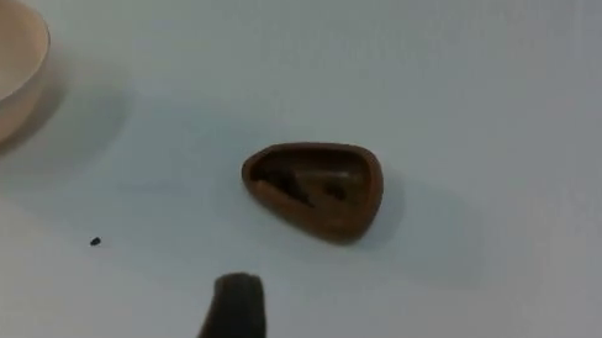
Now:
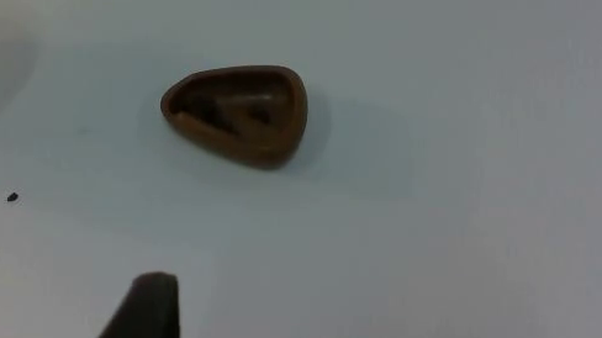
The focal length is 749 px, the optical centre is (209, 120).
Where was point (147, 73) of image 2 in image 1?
[230, 139]
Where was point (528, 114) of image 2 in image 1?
[601, 220]
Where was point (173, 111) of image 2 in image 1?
[253, 178]
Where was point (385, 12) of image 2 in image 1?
[464, 106]
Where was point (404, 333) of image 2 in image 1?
out of view
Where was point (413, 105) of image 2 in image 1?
[486, 199]
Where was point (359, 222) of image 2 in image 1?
[425, 307]
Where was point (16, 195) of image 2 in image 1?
[99, 240]
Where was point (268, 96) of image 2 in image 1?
[344, 174]
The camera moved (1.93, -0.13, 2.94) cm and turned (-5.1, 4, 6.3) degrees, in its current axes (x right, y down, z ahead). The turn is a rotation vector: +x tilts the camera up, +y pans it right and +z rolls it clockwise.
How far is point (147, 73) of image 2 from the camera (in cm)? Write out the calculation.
Match in image 1: (230, 139)
Lens distortion: small
Without the rotation = (230, 139) rotated by (5.1, -4, -6.3) degrees = (176, 73)
Disparity in x = 176 − 147 = 29 px
Pixels from centre = 176 − 209 = -33 px
Depth = (focal length × move right − pixels from centre × move ahead) ÷ disparity = (749 × 1.93 − (-33) × 2.94) ÷ 29 = (1445.57 − (-97.02)) ÷ 29 = 1542.59 ÷ 29 = 53.2 cm
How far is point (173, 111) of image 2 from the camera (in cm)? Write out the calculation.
Match in image 1: (253, 178)
Lens distortion: small
Without the rotation = (253, 178) rotated by (5.1, -4, -6.3) degrees = (203, 109)
Disparity in x = 203 − 173 = 30 px
Pixels from centre = 203 − 209 = -6 px
Depth = (focal length × move right − pixels from centre × move ahead) ÷ disparity = (749 × 1.93 − (-6) × 2.94) ÷ 30 = (1445.57 − (-17.64)) ÷ 30 = 1463.21 ÷ 30 = 48.8 cm
